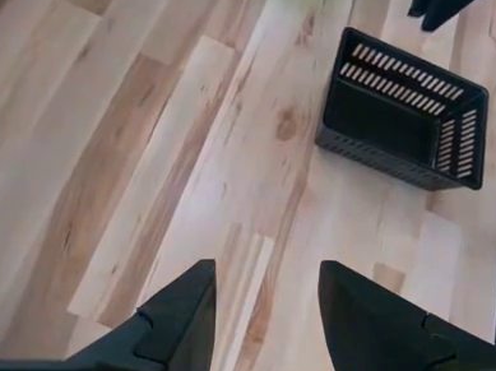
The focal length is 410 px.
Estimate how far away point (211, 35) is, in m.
0.40
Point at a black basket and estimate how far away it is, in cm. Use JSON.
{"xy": [403, 124], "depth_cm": 42.6}
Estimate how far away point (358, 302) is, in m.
0.08
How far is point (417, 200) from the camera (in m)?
0.40
